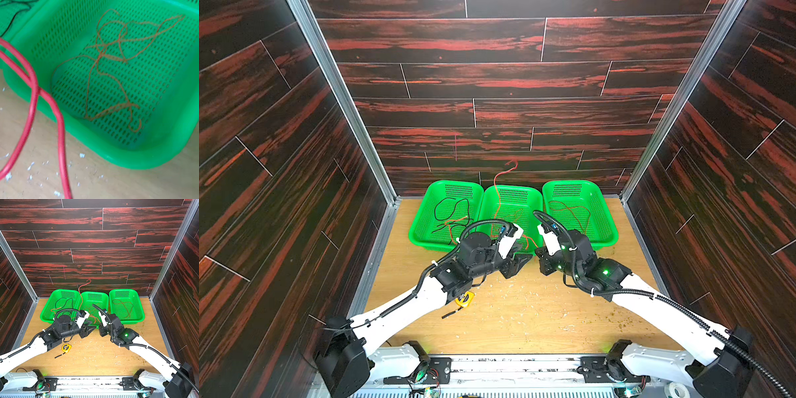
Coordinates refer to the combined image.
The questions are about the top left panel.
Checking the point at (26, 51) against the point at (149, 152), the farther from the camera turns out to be the point at (26, 51).
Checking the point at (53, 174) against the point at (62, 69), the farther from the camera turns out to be the point at (62, 69).
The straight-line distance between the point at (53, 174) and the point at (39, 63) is 17 centimetres.
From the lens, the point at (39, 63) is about 36 centimetres away.
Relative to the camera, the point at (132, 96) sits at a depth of 37 centimetres.
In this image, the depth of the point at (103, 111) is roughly 35 centimetres.
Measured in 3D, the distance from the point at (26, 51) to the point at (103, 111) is 15 centimetres.
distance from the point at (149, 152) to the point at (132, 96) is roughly 14 centimetres
